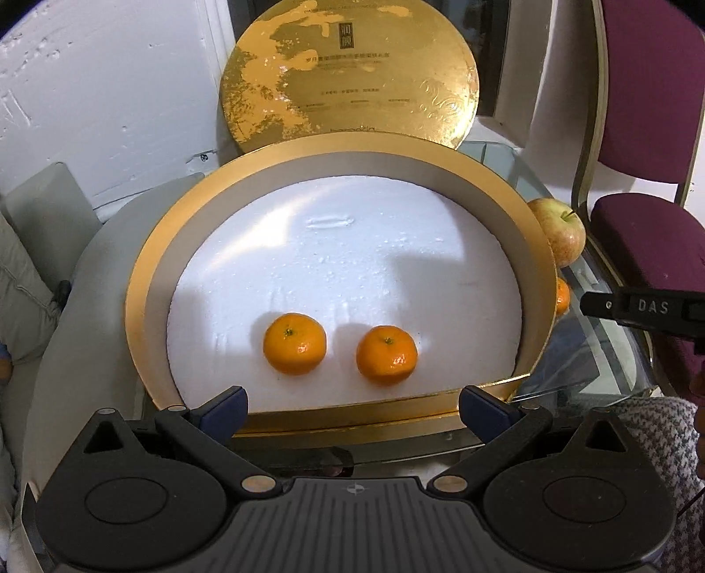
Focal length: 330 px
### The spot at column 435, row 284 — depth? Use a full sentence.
From the lens, the spot at column 435, row 284 is about 0.291 meters away.

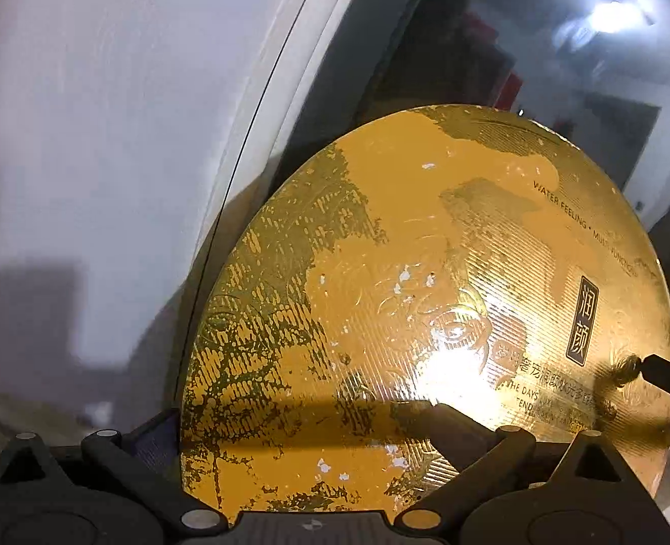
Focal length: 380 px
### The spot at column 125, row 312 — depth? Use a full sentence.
From the lens, the spot at column 125, row 312 is about 0.168 meters away.

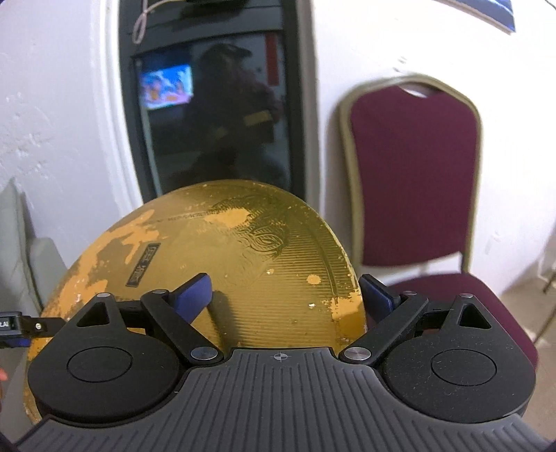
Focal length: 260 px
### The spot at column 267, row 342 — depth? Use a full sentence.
From the lens, the spot at column 267, row 342 is about 0.108 meters away.

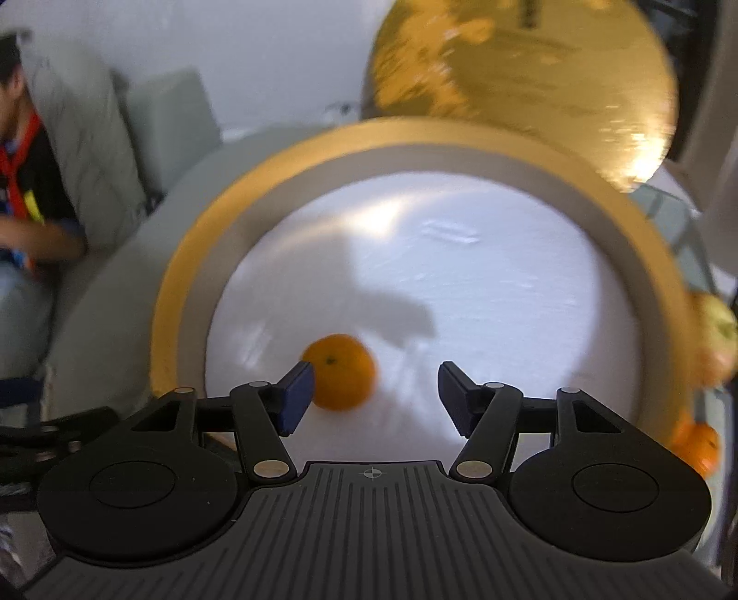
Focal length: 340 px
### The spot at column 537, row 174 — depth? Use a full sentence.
From the lens, the spot at column 537, row 174 is about 0.279 meters away.

